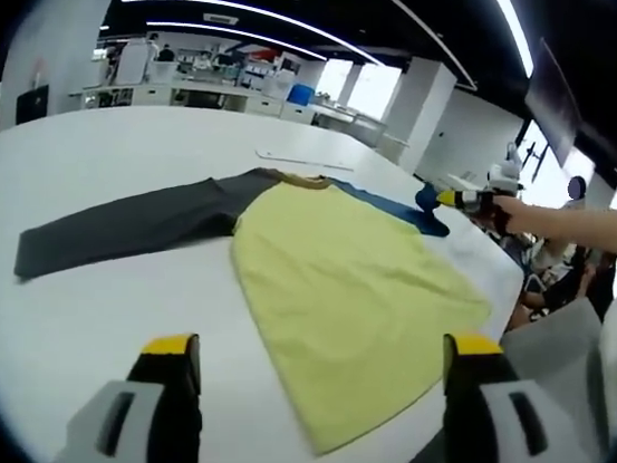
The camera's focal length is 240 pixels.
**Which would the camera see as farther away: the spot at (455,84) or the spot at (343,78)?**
the spot at (343,78)

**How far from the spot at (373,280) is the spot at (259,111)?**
91.8 inches

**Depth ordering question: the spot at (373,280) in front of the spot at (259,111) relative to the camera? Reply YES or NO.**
YES

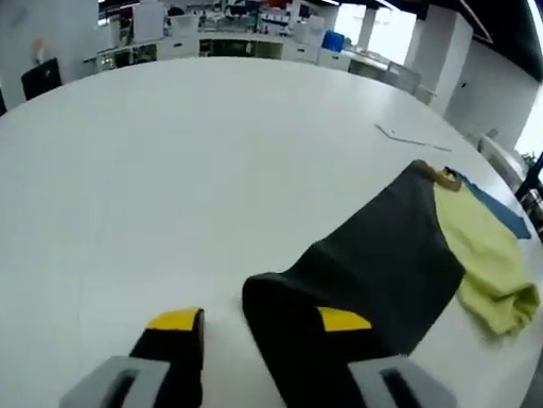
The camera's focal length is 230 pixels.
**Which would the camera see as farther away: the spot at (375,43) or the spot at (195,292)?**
the spot at (375,43)

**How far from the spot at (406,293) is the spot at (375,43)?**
261.8 inches

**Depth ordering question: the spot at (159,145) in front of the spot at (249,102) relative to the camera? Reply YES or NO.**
YES

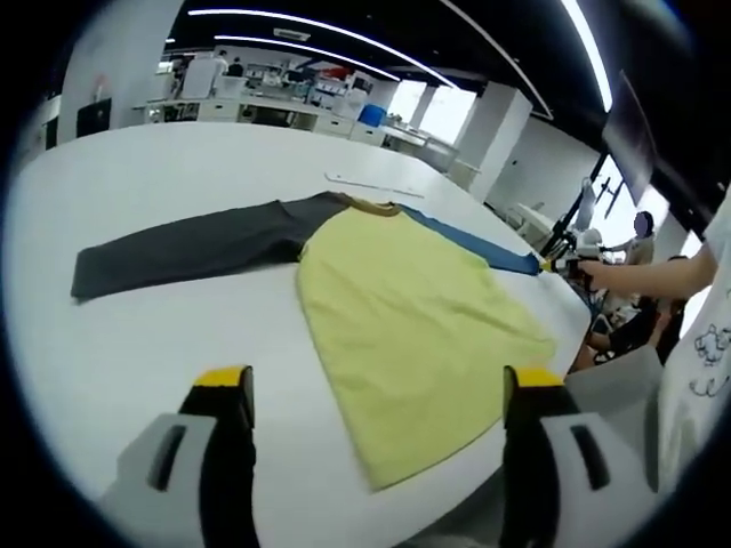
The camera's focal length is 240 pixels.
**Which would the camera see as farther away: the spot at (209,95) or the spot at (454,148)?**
the spot at (454,148)

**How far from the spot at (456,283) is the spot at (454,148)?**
106.2 inches

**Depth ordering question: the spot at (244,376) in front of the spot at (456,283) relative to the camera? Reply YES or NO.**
YES

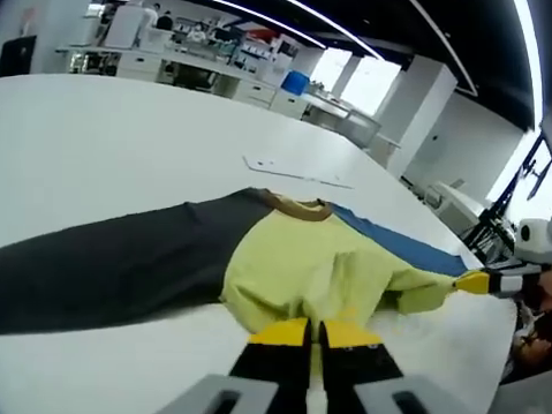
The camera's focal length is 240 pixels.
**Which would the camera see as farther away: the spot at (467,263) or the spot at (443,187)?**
the spot at (443,187)

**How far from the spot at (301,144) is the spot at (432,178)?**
196.2 inches

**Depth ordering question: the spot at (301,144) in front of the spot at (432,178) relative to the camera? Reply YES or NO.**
YES

